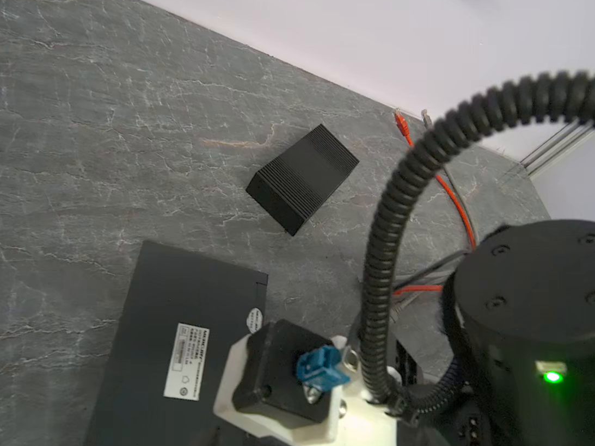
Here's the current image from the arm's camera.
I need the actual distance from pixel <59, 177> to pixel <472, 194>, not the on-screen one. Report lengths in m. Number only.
0.575
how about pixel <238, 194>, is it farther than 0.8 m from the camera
no
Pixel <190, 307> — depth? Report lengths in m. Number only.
0.271
